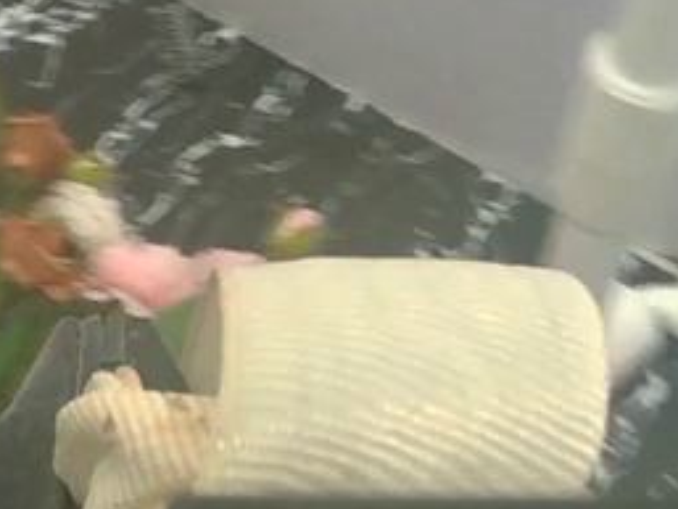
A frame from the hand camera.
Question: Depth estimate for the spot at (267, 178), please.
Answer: 72.0cm

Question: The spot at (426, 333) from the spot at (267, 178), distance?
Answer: 63.8cm

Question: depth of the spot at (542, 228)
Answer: 71.2cm

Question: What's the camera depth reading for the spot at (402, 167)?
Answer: 73.0cm

